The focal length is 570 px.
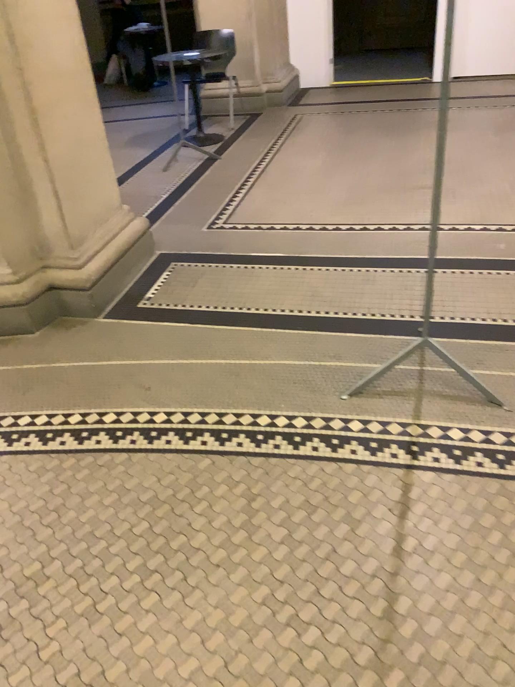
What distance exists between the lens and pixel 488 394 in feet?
6.28

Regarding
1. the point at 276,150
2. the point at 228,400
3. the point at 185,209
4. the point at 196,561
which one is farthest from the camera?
the point at 276,150

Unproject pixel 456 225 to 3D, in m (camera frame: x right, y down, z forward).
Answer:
(1.10, -0.61, 3.14)

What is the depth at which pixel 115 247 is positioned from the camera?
285cm

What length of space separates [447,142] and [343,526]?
3.89 metres

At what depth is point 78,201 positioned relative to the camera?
2588mm

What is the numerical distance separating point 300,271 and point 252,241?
0.48m

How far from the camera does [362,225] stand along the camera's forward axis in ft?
10.7

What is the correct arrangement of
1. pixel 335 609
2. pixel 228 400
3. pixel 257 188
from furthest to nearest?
pixel 257 188 > pixel 228 400 > pixel 335 609

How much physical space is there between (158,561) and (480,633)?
80cm

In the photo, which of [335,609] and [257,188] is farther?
[257,188]

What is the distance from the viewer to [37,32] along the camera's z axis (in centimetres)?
227

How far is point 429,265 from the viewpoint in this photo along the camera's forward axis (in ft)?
9.15

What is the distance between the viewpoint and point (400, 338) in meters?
2.28

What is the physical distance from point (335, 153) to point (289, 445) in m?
3.34

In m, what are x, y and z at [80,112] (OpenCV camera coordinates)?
(-0.78, -1.00, 2.54)

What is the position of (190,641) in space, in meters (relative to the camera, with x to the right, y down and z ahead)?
(-0.15, 0.70, 1.31)

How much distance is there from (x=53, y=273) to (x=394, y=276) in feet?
5.19

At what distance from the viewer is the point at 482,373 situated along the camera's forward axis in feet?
6.64

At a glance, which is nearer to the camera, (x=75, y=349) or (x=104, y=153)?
(x=75, y=349)

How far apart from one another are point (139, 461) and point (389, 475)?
783 mm

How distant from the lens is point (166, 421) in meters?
1.98
